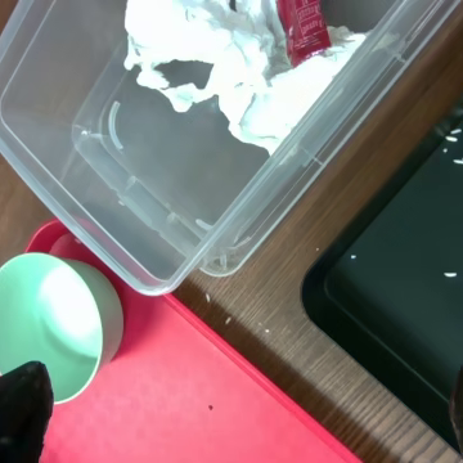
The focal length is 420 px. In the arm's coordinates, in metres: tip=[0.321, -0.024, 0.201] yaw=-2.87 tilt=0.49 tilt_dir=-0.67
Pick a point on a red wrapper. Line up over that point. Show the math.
Red wrapper: at (304, 21)
Where the gripper would land: (341, 270)
Gap right in the picture ≈ -0.021 m
Gap up in the picture ≈ 0.157 m
Picture right, in the arm's axes = (cos(yaw), sin(yaw)) = (cos(-2.87), sin(-2.87)) = (-0.963, -0.268)
Picture up, in the arm's axes = (-sin(yaw), cos(yaw)) = (0.268, -0.963)
Move = gap right × picture right + gap up × picture up = -0.021 × (-0.963, -0.268) + 0.157 × (0.268, -0.963) = (0.062, -0.146) m
Goal = tip + move = (0.321, -0.024) + (0.062, -0.146) = (0.383, -0.170) m
Distance to move = √(0.062² + (-0.146)²) = 0.159 m
Lined up before the move (within 0.02 m)? 0.159 ≥ 0.02, so no
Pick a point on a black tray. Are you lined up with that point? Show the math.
Black tray: at (418, 322)
Where the gripper would land: (341, 270)
Gap right in the picture ≈ 0.051 m
Gap up in the picture ≈ -0.033 m
Picture right, in the arm's axes = (cos(yaw), sin(yaw)) = (cos(-2.87), sin(-2.87)) = (-0.963, -0.268)
Picture up, in the arm's axes = (-sin(yaw), cos(yaw)) = (0.268, -0.963)
Move = gap right × picture right + gap up × picture up = 0.051 × (-0.963, -0.268) + (-0.033) × (0.268, -0.963) = (-0.058, 0.018) m
Goal = tip + move = (0.321, -0.024) + (-0.058, 0.018) = (0.263, -0.006) m
Distance to move = √((-0.058)² + 0.018²) = 0.061 m
Lined up (within 0.02 m)? 0.061 ≥ 0.02, so no
